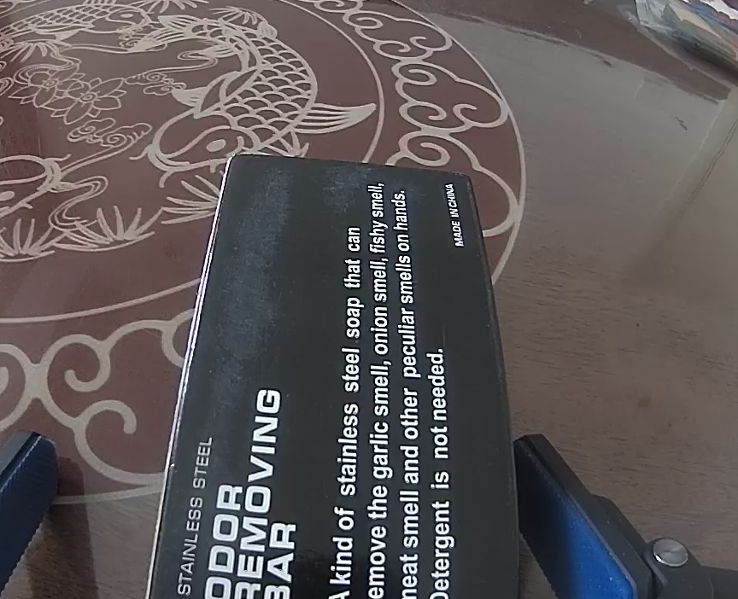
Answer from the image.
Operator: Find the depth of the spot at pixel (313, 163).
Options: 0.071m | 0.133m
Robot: 0.133m
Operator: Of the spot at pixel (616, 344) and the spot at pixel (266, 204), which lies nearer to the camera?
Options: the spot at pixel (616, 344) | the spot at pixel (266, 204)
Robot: the spot at pixel (266, 204)
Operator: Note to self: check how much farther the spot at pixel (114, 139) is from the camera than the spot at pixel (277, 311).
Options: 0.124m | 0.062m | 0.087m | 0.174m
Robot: 0.062m
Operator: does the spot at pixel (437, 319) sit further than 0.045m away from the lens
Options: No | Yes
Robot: Yes
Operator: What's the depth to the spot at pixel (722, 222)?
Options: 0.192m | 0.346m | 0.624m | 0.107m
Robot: 0.192m
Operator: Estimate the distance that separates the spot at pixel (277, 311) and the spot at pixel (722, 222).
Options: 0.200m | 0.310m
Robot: 0.200m
